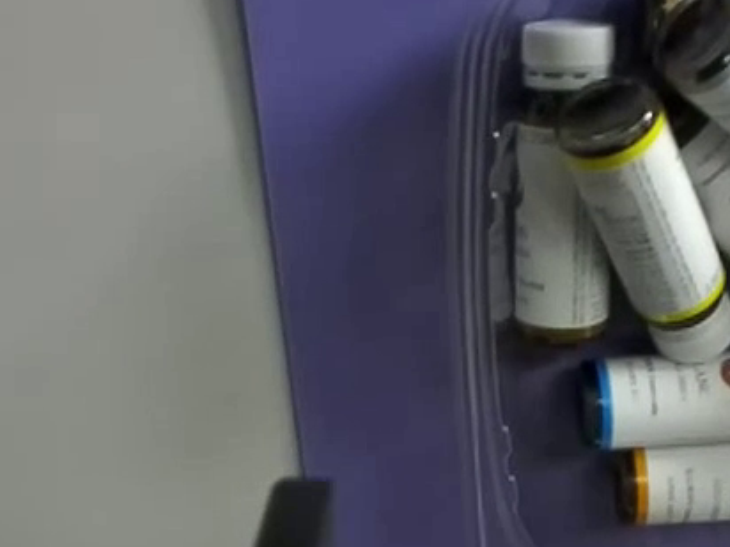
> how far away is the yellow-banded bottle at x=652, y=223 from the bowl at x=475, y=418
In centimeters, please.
Close to 8.6 cm.
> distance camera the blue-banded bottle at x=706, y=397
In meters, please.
Approximately 0.326 m.
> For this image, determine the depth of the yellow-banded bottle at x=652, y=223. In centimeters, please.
It's 29.5 cm away.
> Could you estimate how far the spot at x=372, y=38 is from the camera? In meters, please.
Roughly 0.324 m.
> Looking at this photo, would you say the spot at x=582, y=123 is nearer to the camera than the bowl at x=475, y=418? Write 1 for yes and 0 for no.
1
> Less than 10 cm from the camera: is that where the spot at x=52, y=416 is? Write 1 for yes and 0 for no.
0
